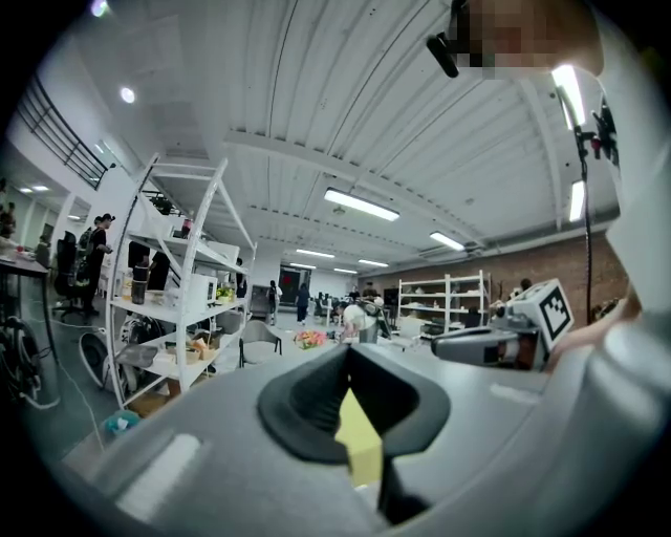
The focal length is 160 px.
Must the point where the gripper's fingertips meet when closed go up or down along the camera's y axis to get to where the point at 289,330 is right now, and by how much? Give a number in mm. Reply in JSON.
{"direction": "down", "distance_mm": 1867}

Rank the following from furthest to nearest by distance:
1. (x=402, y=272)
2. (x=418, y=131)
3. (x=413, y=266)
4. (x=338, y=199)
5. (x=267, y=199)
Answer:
(x=402, y=272)
(x=413, y=266)
(x=267, y=199)
(x=338, y=199)
(x=418, y=131)

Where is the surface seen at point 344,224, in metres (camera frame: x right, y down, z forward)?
(0.005, -0.985, 3.723)

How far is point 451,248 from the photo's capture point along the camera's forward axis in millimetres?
4118

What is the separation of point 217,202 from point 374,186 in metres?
1.803

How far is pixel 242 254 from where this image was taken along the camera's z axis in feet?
17.384

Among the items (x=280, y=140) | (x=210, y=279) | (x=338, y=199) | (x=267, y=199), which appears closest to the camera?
(x=210, y=279)

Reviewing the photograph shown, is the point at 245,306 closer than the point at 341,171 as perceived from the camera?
No

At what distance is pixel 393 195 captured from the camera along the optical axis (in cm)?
211.6

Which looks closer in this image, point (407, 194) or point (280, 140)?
point (280, 140)

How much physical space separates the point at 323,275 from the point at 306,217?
265.0cm

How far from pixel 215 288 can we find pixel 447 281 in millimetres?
4932

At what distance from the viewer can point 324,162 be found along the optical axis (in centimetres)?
169.7

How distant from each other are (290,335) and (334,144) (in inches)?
168.58

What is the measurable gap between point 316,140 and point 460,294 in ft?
15.210

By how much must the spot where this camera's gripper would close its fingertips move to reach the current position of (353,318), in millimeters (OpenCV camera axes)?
(129, 698, 2080)

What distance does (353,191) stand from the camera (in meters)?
2.460

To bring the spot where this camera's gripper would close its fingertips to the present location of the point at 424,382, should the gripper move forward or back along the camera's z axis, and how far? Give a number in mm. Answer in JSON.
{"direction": "back", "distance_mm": 57}

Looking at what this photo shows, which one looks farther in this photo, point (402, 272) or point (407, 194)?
point (402, 272)

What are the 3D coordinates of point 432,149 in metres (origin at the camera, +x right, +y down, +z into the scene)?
(1.032, -1.367, 1.462)

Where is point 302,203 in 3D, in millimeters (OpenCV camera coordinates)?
(-824, -1224, 2946)

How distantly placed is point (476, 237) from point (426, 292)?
8.120ft

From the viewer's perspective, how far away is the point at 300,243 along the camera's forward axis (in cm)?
520.8

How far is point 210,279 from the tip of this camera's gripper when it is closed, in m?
1.202

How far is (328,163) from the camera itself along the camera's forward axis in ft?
5.639

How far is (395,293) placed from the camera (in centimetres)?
574.8

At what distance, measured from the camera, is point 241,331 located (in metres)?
1.833
